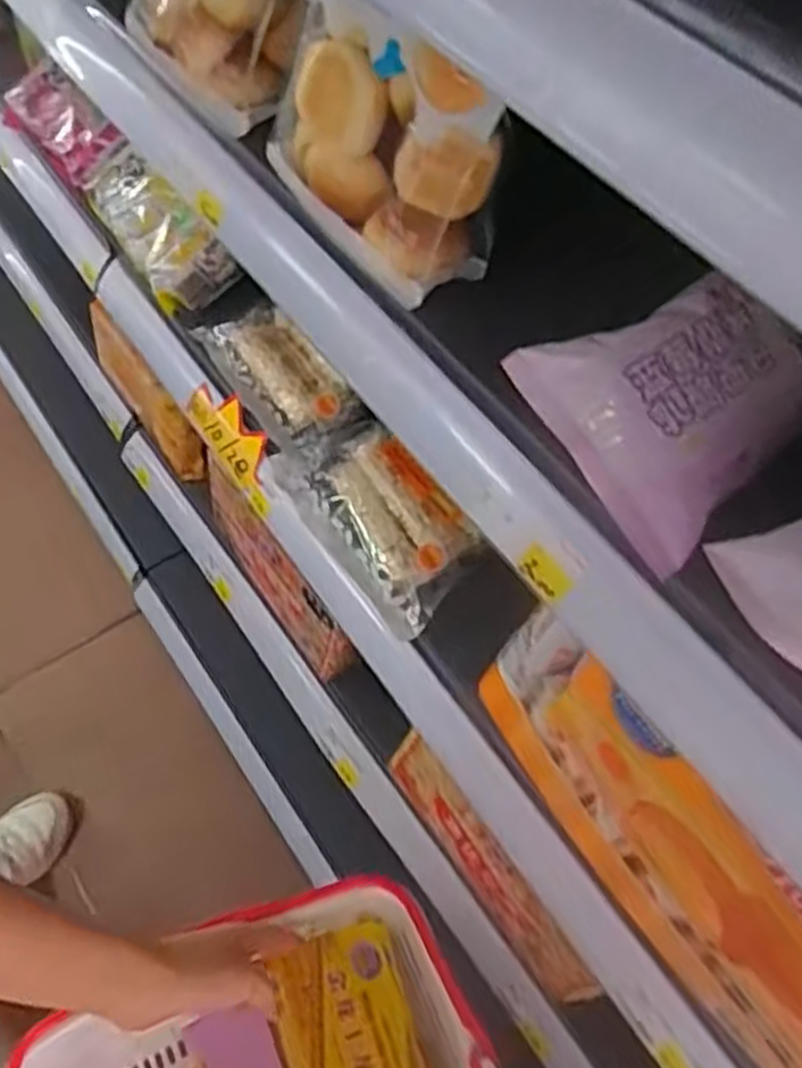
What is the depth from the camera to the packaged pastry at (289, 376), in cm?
69.9
